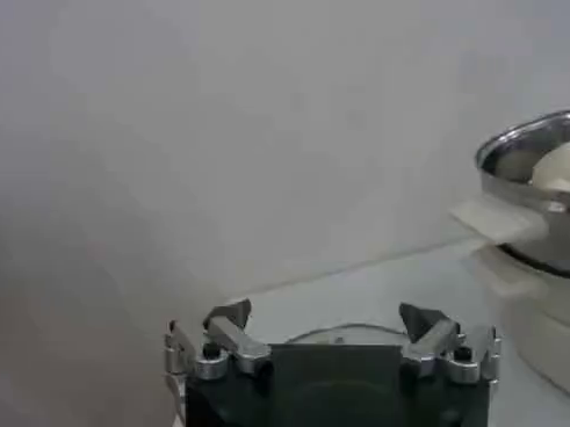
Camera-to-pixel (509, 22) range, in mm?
539 mm
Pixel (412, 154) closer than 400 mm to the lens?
no
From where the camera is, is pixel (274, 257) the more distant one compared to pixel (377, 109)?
yes
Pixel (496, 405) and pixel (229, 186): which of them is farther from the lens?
pixel (229, 186)
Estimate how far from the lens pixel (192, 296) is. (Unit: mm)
782 mm
